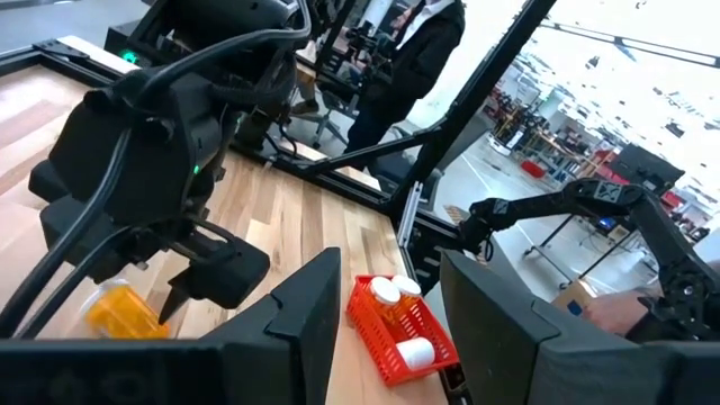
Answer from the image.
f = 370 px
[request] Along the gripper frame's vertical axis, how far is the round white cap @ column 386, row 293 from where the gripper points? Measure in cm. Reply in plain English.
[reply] The gripper's vertical error to the round white cap @ column 386, row 293, expressed in its own frame, is 23 centimeters down.
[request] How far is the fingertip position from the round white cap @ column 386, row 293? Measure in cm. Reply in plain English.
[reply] The fingertips are 41 centimeters from the round white cap @ column 386, row 293.
